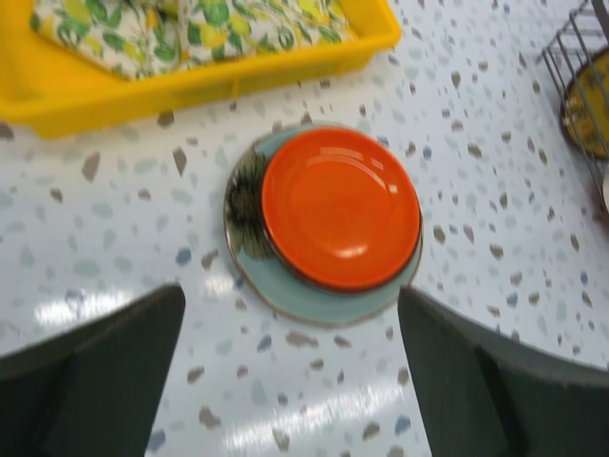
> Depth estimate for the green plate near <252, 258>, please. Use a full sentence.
In this image, the depth of the green plate near <252, 258> is roughly 12.8 in.
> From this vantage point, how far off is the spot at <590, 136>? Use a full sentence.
The camera depth at the spot at <590, 136> is 19.2 in.
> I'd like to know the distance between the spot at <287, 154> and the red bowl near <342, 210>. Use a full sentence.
The distance separating the spot at <287, 154> and the red bowl near <342, 210> is roughly 2.8 in.
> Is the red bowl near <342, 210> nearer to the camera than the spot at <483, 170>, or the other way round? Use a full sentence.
Between the spot at <483, 170> and the red bowl near <342, 210>, the one closer to the camera is the red bowl near <342, 210>.
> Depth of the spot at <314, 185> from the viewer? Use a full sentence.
The spot at <314, 185> appears at a camera distance of 13.6 in.
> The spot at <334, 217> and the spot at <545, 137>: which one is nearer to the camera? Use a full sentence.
Of the spot at <334, 217> and the spot at <545, 137>, nearest the camera position is the spot at <334, 217>.
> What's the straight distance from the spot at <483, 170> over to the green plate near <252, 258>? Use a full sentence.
The spot at <483, 170> and the green plate near <252, 258> are 12.2 in apart.
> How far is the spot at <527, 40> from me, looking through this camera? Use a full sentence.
The spot at <527, 40> sits 21.5 in from the camera.
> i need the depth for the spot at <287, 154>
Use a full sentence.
In camera coordinates, the spot at <287, 154> has a depth of 13.1 in.
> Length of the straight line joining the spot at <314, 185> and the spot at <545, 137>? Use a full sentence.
The segment joining the spot at <314, 185> and the spot at <545, 137> has a length of 14.4 in.
